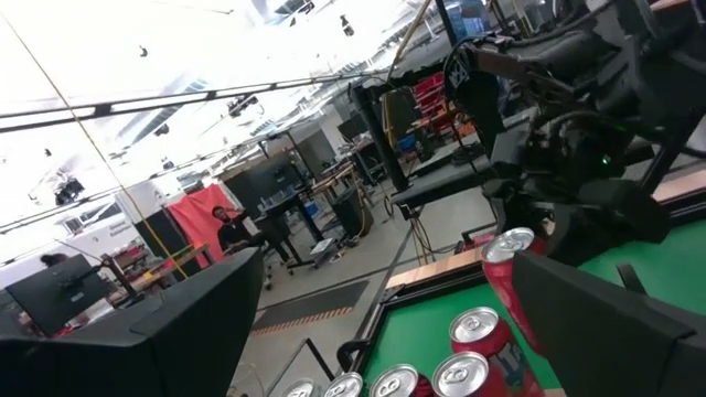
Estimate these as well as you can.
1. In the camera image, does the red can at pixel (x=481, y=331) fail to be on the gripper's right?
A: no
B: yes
A
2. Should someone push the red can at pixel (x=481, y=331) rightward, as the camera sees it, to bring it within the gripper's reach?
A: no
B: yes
A
